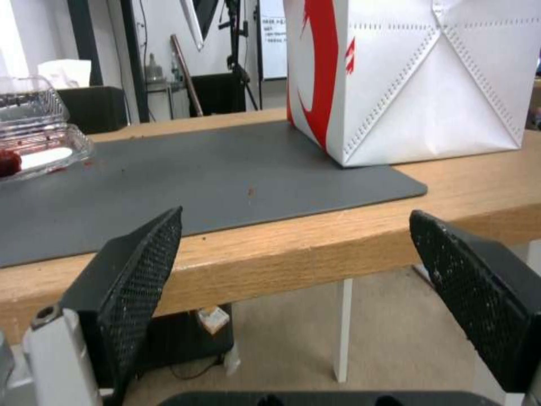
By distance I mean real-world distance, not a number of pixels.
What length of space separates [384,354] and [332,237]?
1.105 m

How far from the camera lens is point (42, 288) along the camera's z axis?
14.8cm

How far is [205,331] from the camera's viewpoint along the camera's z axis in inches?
45.93

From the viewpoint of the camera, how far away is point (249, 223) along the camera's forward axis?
0.609 ft

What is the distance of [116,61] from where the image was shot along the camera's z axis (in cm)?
105.1

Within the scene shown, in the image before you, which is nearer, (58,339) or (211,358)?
(58,339)

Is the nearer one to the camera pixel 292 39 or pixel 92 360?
pixel 92 360

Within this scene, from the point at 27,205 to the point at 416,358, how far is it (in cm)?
122.3

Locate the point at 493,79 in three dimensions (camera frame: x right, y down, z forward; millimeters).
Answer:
(208, -91, 256)

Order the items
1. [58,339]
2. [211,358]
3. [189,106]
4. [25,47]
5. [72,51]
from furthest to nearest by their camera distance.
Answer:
[189,106]
[211,358]
[72,51]
[25,47]
[58,339]

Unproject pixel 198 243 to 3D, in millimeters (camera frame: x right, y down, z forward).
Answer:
(-46, 17, 173)

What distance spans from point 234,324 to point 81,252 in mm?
1176

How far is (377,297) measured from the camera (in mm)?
1356

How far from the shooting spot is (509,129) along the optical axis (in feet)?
0.873

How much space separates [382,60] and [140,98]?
4.339ft

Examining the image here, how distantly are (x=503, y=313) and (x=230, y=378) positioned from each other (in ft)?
3.678

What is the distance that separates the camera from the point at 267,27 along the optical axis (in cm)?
239.4

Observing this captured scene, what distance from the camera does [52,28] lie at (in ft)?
2.537

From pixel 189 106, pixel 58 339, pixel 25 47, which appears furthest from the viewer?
pixel 189 106

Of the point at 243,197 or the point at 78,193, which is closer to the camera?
the point at 243,197

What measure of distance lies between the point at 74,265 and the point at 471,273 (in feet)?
0.654

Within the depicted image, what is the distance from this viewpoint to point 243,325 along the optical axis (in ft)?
4.186

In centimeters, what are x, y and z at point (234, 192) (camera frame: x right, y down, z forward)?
(-3.2, -1.0, 23.9)
